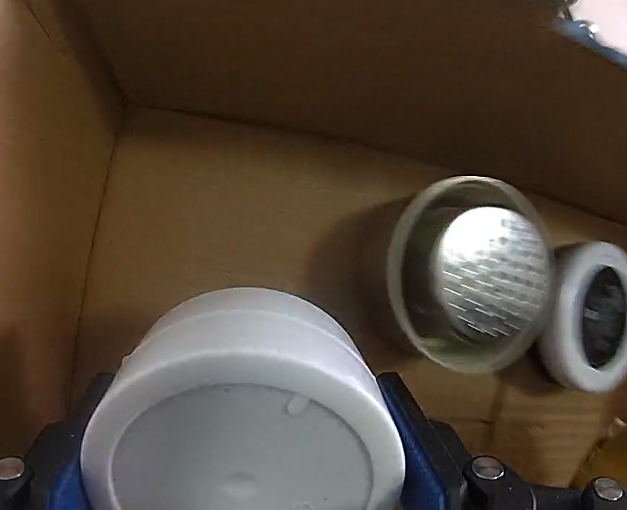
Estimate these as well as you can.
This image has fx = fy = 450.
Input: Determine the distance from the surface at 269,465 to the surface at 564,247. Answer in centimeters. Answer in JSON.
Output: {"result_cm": 17.6}
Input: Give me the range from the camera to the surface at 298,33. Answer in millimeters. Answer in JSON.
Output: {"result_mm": 112}
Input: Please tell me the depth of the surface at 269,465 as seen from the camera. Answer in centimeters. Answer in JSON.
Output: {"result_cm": 8.3}
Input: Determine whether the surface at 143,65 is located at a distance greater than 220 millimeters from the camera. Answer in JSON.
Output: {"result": false}
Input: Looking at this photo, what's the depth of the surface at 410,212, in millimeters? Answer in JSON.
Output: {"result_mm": 147}
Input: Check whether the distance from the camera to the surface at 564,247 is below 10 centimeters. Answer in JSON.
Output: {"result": false}
